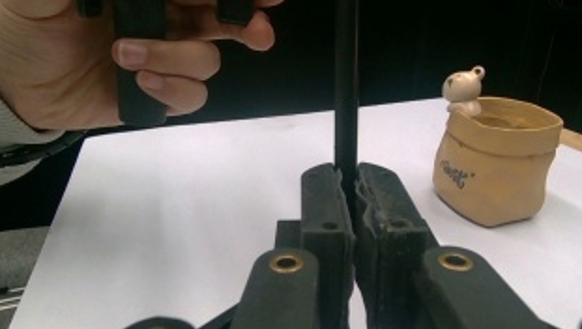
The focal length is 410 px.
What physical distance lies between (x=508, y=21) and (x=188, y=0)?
4.151 ft

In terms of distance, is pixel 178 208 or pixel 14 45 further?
pixel 178 208

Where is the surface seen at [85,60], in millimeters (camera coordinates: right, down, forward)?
(-108, -55, 220)

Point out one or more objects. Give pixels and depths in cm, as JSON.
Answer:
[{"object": "brush handle", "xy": [345, 88], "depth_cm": 8.6}, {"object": "pot", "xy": [493, 167], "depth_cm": 27.2}]

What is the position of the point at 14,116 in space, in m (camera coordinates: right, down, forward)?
(-0.151, -0.026, 0.229)

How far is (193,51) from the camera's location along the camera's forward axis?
0.208 meters

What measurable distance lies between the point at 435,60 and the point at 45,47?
1.162 meters

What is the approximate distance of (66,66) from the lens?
214 mm

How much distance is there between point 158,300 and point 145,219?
93mm

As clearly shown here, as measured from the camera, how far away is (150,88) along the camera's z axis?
8.42 inches

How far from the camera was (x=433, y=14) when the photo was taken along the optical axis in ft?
3.698

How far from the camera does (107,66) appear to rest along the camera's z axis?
0.761ft

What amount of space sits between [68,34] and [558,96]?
4.860ft

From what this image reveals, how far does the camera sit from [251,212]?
31.7cm

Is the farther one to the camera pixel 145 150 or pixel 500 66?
pixel 500 66

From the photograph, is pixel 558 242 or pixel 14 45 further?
pixel 558 242

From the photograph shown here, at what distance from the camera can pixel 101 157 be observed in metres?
0.416

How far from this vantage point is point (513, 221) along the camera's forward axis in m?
0.296
